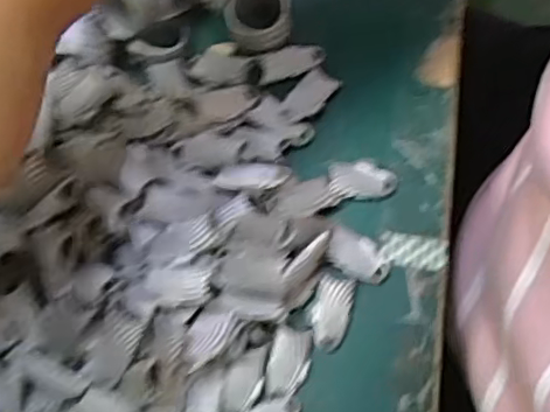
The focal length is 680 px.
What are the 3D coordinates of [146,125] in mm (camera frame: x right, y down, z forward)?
(-54, -34, 301)

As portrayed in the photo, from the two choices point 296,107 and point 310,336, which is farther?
point 296,107

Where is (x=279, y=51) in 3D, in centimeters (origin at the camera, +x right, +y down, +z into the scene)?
(0.3, -7.2, 32.2)

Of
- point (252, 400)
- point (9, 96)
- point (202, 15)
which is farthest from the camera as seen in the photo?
point (202, 15)

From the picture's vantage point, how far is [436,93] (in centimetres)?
31.0

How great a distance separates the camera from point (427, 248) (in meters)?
0.29

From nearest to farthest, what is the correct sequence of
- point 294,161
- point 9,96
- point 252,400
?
point 9,96 → point 252,400 → point 294,161

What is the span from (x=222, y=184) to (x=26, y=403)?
11.1cm

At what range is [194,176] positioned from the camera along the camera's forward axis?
292 mm

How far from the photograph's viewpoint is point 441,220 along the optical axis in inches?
11.55

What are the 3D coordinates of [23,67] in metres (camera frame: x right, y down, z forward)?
(-0.071, -0.040, 0.207)

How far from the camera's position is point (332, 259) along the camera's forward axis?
288 mm

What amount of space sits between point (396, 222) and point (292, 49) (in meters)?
0.10

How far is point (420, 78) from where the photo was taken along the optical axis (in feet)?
1.04

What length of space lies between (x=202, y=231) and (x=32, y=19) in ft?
0.32

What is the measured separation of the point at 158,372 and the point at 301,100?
134 mm

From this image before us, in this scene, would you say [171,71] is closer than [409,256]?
No

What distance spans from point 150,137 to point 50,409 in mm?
114

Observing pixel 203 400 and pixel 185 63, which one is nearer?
pixel 203 400

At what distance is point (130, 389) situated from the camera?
0.27m

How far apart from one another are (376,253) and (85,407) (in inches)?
5.08

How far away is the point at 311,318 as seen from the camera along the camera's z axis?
0.930 ft

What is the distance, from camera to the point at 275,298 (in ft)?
0.89
